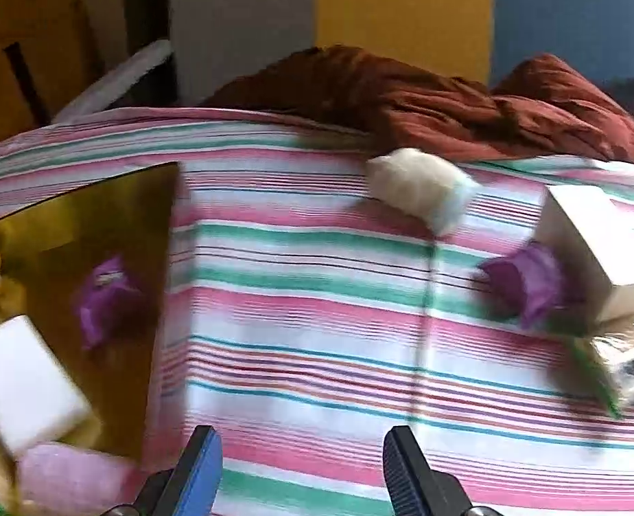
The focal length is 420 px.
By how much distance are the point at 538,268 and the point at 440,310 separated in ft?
0.235

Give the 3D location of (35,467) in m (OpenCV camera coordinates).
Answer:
(-0.140, 0.098, 0.155)

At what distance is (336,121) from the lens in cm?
42.2

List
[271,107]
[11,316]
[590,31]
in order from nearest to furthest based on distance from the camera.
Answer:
[11,316], [271,107], [590,31]

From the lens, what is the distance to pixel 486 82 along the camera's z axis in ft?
2.683

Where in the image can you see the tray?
(156,269)

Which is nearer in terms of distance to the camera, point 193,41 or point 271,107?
point 271,107

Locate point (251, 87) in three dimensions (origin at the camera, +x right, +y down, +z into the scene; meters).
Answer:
(-0.107, -0.292, 0.672)

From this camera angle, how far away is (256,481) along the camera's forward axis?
189 mm

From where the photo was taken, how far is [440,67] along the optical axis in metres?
0.829

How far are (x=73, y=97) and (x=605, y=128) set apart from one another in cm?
145.7

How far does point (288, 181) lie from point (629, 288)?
11.17 inches

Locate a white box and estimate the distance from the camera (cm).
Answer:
(596, 249), 23.1 cm

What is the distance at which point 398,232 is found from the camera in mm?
312

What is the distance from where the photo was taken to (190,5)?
878mm

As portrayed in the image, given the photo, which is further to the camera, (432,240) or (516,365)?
(432,240)

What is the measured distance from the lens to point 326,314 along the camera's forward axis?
0.263 meters

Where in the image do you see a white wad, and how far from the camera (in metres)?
(418, 187), 0.297 metres

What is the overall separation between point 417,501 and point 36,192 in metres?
0.537

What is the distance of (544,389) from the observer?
21.6 centimetres
